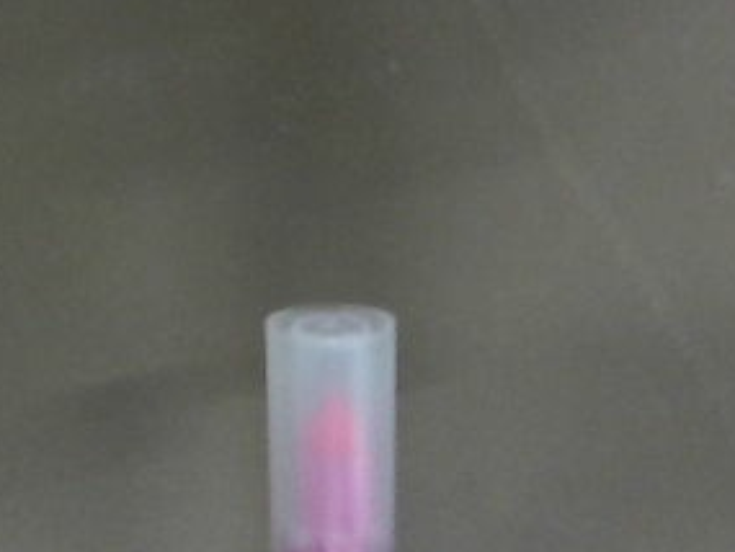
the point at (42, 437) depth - 18.0 centimetres
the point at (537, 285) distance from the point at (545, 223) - 0.9 centimetres
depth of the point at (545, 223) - 17.9 centimetres
